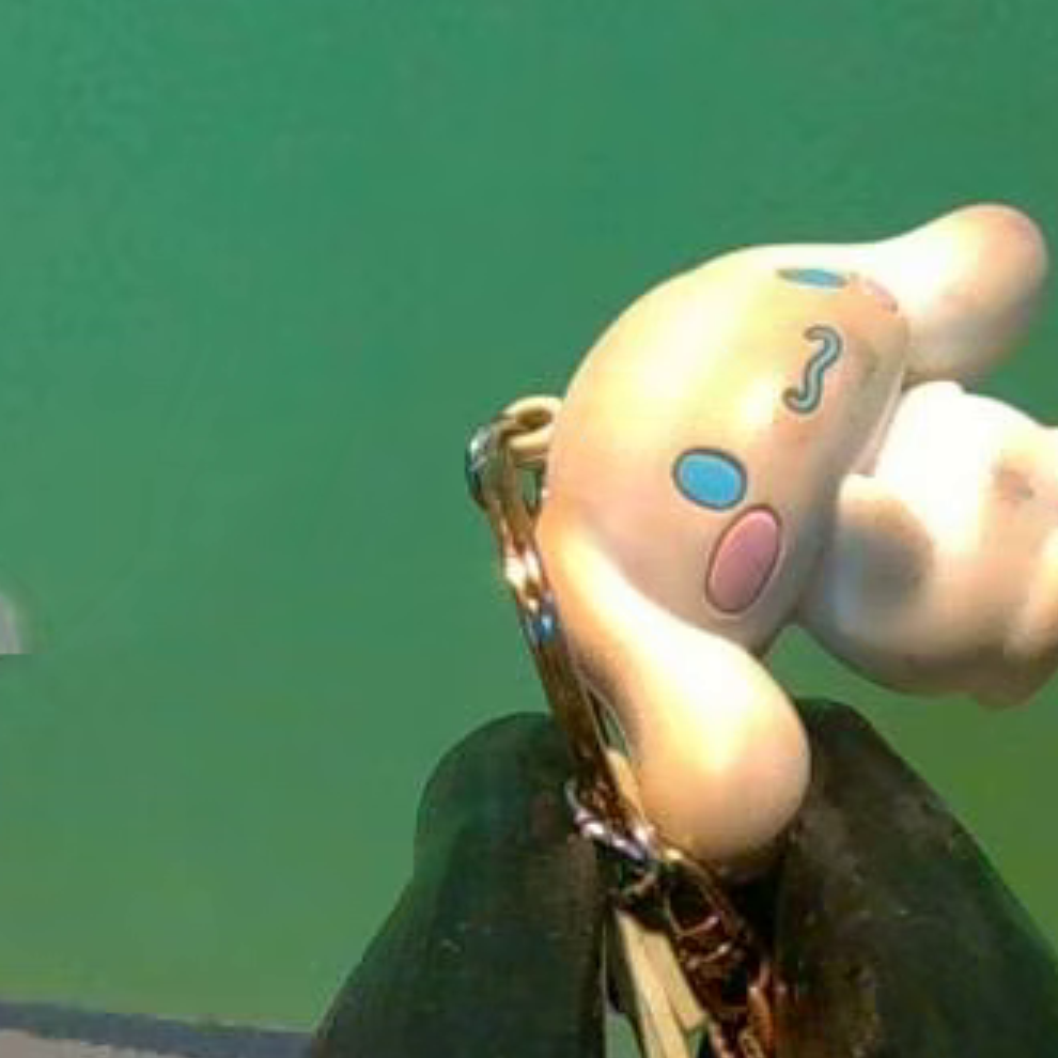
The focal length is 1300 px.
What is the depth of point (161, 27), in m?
0.180
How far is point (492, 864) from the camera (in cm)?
7.4
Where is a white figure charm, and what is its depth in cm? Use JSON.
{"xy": [771, 456], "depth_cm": 7.9}
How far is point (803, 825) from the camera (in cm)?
8.0
